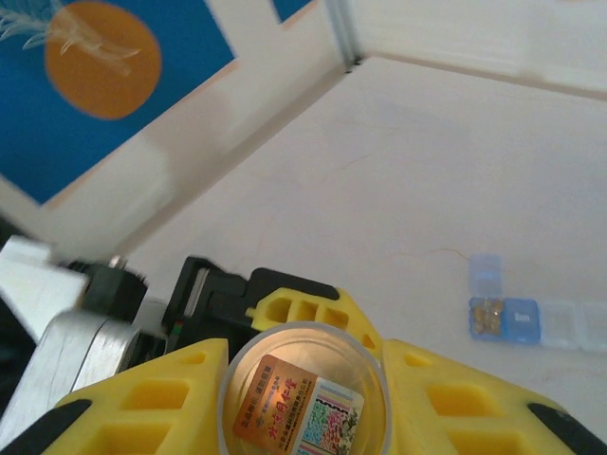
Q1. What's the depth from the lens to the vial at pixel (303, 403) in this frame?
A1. 7.8 cm

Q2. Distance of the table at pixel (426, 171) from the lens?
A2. 50.8 cm

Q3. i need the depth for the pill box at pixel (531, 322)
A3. 32.5 cm

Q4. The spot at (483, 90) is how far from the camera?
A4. 56.3 cm

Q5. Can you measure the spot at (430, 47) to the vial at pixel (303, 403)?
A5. 70.2 cm

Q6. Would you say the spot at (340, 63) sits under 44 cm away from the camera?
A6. nope

